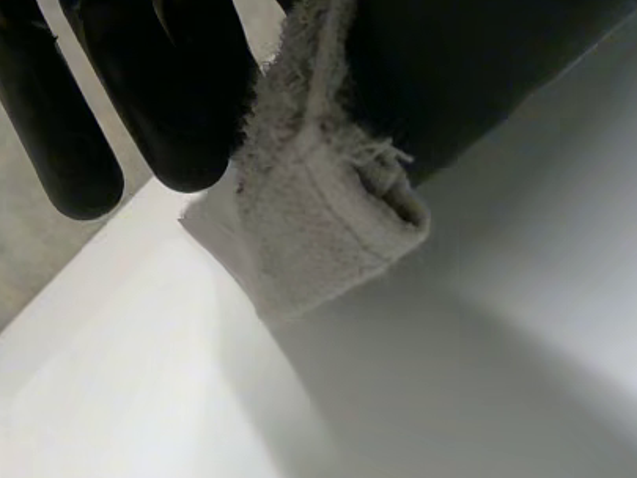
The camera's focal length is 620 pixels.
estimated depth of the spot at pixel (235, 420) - 278 mm
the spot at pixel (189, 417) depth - 301 mm
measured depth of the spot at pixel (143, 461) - 301 mm
